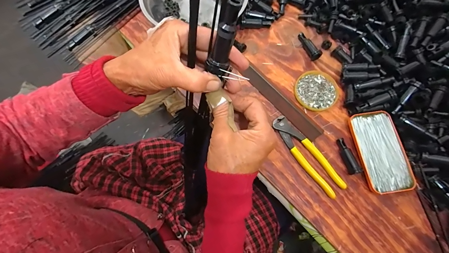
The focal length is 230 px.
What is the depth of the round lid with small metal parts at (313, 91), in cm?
45.7
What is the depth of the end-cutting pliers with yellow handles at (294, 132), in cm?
41.6
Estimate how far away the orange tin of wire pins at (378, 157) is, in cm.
41.1
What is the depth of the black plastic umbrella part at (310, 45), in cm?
49.0
